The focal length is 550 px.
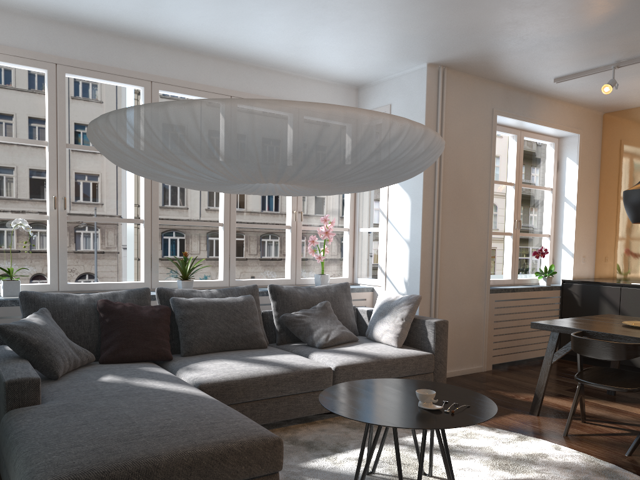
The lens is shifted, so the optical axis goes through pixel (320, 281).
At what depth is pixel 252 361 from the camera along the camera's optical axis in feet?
11.9

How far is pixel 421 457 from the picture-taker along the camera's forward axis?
2.49m

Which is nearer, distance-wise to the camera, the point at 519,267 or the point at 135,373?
the point at 135,373

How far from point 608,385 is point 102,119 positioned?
3.14 meters

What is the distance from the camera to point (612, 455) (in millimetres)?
3284

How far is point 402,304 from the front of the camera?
14.3 feet

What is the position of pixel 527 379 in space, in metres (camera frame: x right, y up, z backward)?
(1.93, -0.91, -5.14)

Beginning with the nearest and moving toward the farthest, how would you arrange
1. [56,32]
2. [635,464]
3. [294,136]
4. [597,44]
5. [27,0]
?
1. [294,136]
2. [635,464]
3. [27,0]
4. [56,32]
5. [597,44]

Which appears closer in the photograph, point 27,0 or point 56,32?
point 27,0

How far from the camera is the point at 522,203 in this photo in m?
49.7

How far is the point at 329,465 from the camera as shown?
3005 millimetres

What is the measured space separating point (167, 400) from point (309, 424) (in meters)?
1.27

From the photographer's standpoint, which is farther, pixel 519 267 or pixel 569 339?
pixel 519 267

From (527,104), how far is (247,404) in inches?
166

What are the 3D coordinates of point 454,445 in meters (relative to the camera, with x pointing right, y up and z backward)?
(0.81, -1.00, -3.35)

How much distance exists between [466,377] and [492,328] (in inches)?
24.9

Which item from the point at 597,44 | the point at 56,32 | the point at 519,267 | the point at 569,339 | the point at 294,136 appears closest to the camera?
the point at 294,136

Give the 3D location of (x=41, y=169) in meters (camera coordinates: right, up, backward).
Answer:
(-26.73, 10.74, -53.06)

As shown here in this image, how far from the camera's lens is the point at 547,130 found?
19.5 ft

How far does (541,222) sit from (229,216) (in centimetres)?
5023

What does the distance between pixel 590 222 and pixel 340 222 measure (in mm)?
48092

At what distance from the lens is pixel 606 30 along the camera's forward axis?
3.97 metres

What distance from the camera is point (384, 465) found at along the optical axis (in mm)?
3029
